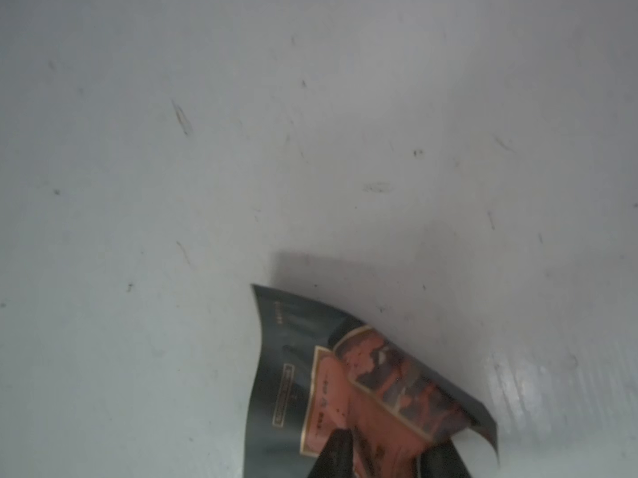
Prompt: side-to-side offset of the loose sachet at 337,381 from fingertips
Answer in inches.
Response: left 0.4

